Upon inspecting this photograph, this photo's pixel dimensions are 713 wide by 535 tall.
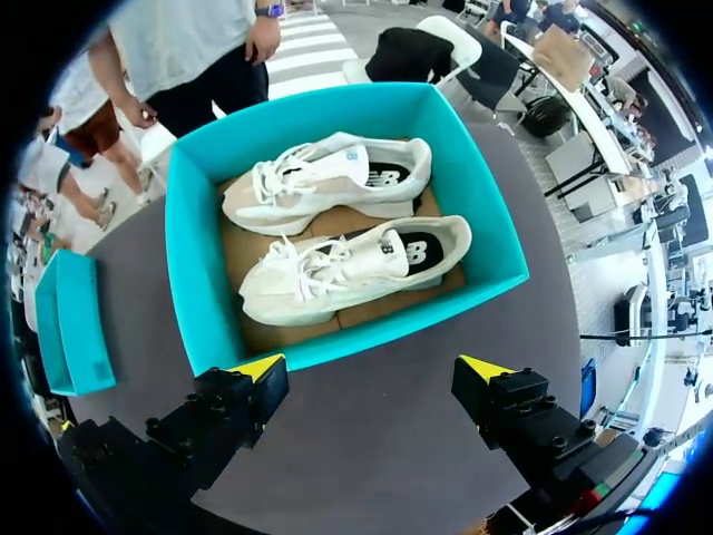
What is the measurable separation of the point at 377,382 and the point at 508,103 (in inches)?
59.32

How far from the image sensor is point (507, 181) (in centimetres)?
41.5

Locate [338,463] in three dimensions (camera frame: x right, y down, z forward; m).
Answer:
(-0.057, 0.315, 0.295)

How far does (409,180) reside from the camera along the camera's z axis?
0.854 ft

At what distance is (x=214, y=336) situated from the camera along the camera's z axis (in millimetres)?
217

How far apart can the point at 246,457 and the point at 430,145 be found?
609 mm

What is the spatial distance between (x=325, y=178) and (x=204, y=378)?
0.217 metres

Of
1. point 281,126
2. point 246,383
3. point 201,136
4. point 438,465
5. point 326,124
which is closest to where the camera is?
point 246,383

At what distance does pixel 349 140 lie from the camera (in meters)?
0.251

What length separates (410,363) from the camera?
334 millimetres

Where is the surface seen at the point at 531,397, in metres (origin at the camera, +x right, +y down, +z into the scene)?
(0.059, 0.046, 0.063)

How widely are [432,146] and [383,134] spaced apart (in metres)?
0.091

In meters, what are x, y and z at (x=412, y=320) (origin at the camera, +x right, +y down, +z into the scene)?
(0.038, 0.043, 0.214)

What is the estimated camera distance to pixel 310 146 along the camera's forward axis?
0.809ft

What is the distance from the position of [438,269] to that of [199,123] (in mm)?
835

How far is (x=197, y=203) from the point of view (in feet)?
0.800

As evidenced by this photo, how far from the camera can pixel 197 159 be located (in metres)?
0.235

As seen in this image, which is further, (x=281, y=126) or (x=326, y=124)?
(x=326, y=124)

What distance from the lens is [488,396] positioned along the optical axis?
0.244 feet

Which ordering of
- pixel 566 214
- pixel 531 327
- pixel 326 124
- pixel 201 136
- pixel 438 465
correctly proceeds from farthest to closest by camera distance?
pixel 566 214
pixel 531 327
pixel 438 465
pixel 326 124
pixel 201 136

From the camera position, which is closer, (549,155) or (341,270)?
(341,270)

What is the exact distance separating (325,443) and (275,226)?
0.337 m

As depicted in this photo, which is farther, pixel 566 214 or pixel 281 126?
pixel 566 214
